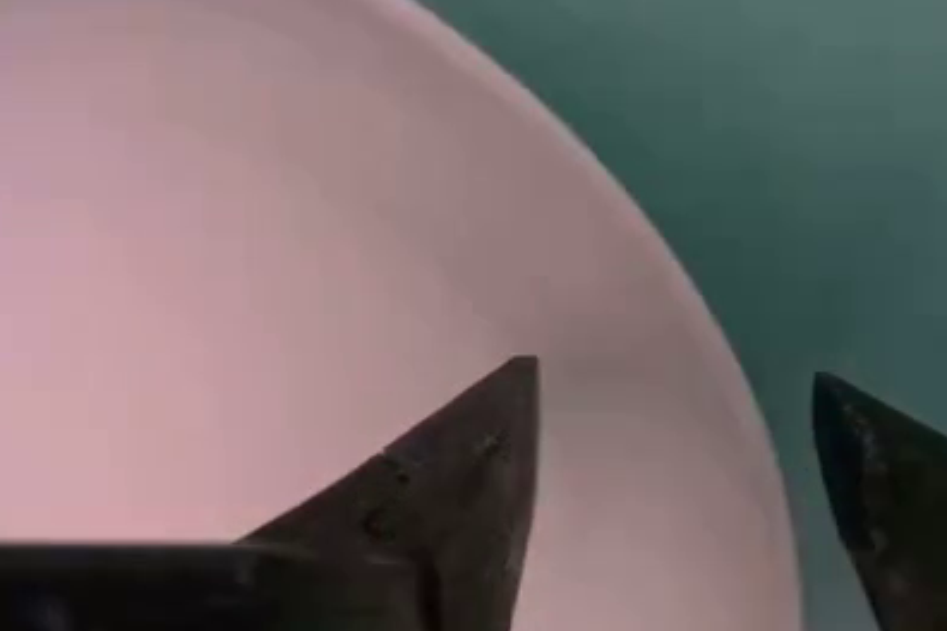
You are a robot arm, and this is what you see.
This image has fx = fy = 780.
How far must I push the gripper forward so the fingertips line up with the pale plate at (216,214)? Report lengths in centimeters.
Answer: Approximately 3 centimeters.
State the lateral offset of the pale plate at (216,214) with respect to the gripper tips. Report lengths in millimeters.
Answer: Left 73 millimeters.
